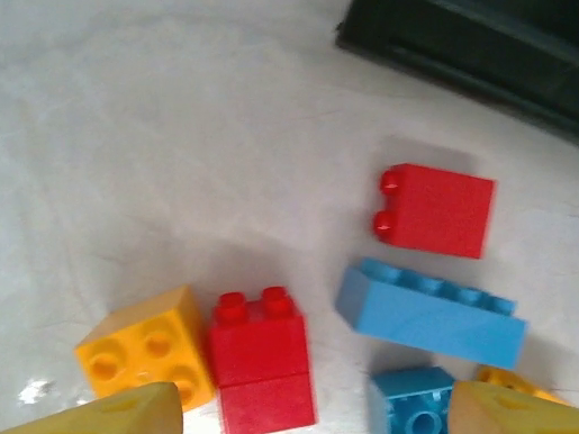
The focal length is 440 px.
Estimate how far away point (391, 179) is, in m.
0.168
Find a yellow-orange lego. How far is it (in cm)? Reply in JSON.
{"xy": [148, 342], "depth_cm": 13.0}
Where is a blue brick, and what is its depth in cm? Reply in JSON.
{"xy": [396, 305], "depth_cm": 15.0}
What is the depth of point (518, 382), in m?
0.173
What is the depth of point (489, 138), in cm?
18.5
